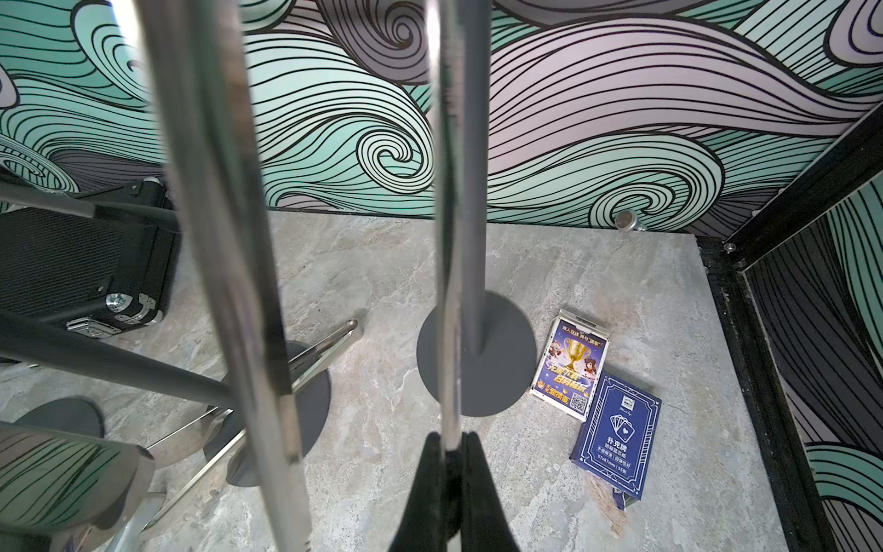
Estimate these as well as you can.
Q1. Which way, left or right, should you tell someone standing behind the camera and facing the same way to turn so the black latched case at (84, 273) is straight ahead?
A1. left

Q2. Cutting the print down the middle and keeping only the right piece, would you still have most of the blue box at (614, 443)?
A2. yes

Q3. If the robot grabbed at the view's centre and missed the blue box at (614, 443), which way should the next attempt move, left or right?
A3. right

